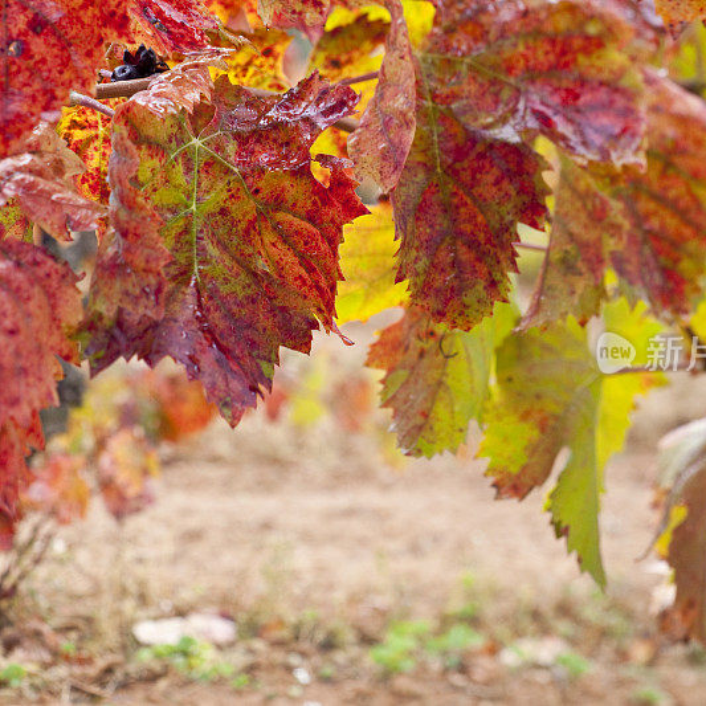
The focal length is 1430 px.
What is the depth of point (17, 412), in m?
0.565
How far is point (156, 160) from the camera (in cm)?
63.0
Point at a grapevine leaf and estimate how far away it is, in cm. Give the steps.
Pixel: (220, 235)
Endpoints: (188, 372), (257, 97)
Apparent size = sqrt((257 - 188)**2 + (372 - 97)**2) = 284 px
Actual size ~ 12.6 cm
Distance from the camera = focal length * actual size / apparent size = 1430 * 12.6 / 284 = 63.4 cm
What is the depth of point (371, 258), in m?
0.785
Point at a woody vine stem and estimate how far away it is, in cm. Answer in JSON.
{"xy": [76, 101], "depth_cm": 63.7}
